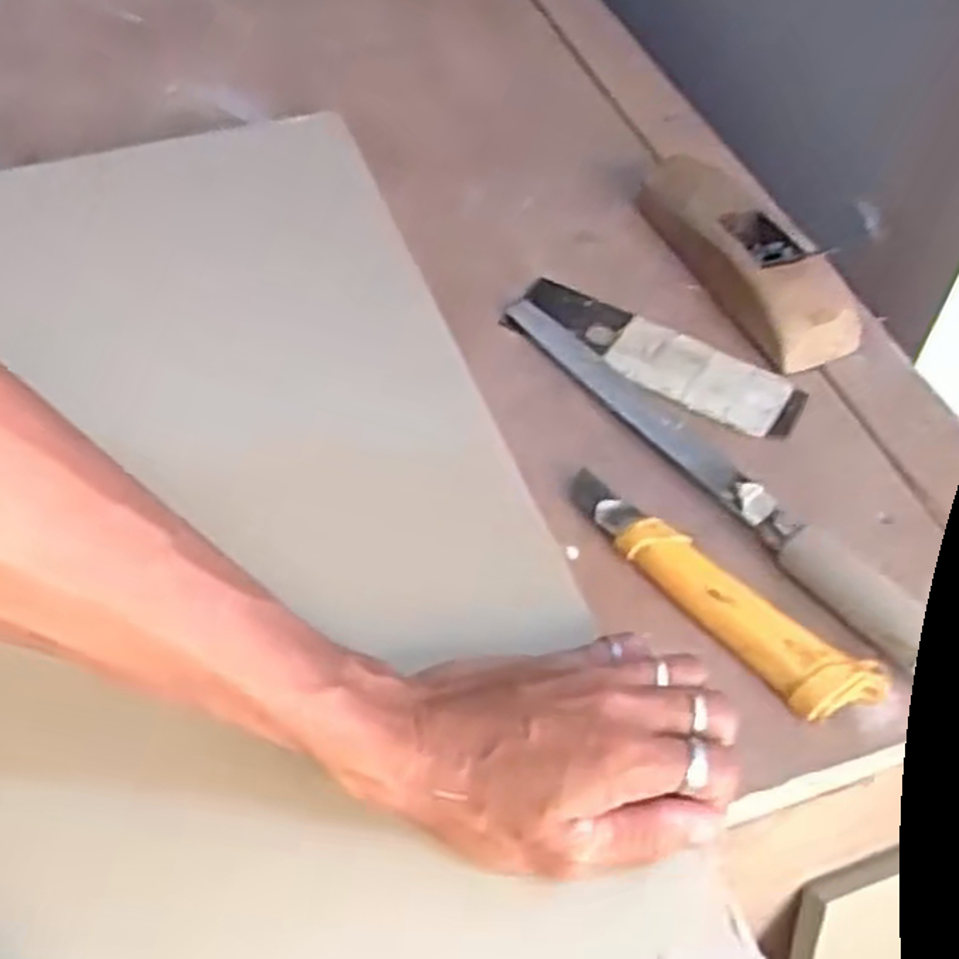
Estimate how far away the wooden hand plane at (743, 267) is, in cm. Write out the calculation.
Edges: (661, 160), (841, 358)
Physical span across the view: about 16.6 cm
Span in the image = sqrt((841 - 661)^2 + (358 - 160)^2) = 268 px
Focal length: about 1020 px
Depth = focal length * physical span / span in the image = 1020 * 16.6 / 268 = 63.2 cm
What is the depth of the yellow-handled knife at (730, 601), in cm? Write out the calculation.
Edges: (567, 485), (887, 700)
Physical span across the view: about 18.1 cm
Span in the image = sqrt((887 - 567)^2 + (700 - 485)^2) = 386 px
Depth = focal length * physical span / span in the image = 1020 * 18.1 / 386 = 47.8 cm
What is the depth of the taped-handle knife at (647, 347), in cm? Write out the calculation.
Edges: (520, 297), (799, 418)
Physical span across the view: about 17.8 cm
Span in the image = sqrt((799 - 520)^2 + (418 - 297)^2) = 304 px
Depth = focal length * physical span / span in the image = 1020 * 17.8 / 304 = 59.7 cm
